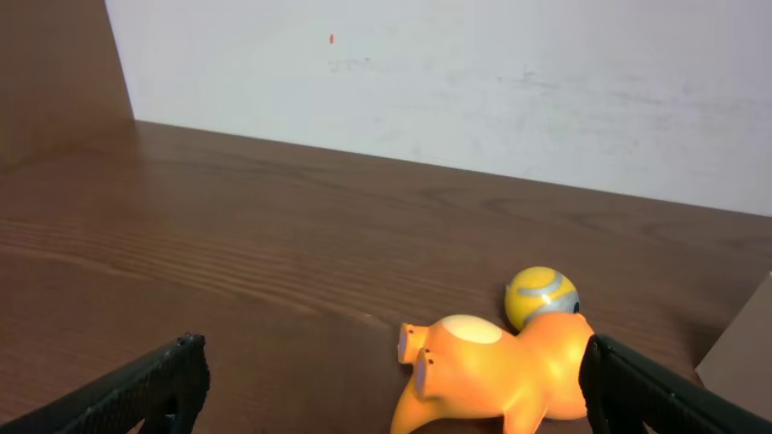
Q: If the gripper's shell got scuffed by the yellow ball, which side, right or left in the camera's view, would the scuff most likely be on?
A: Right
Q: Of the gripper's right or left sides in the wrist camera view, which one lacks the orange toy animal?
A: Left
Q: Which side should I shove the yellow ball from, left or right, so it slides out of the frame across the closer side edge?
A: Left
